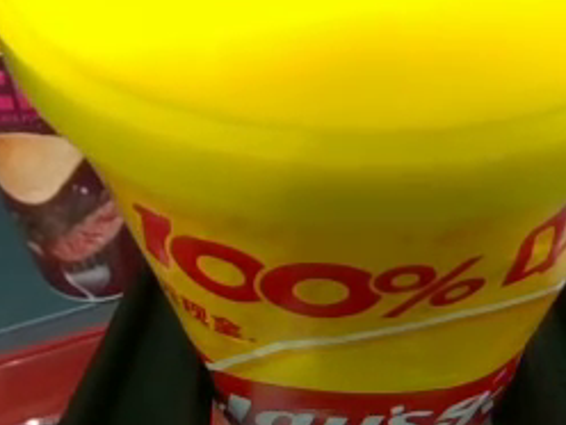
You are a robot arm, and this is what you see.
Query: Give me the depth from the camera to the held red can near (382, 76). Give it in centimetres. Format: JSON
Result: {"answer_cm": 4.8}
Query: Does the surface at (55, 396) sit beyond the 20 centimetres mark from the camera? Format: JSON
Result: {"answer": true}
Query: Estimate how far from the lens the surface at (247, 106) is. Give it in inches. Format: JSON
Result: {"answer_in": 1.8}
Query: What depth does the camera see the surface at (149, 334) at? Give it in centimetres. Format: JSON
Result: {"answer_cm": 9.1}
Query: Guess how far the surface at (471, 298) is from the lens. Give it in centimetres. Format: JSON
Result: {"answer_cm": 6.2}
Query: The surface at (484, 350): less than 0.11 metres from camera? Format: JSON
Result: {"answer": true}
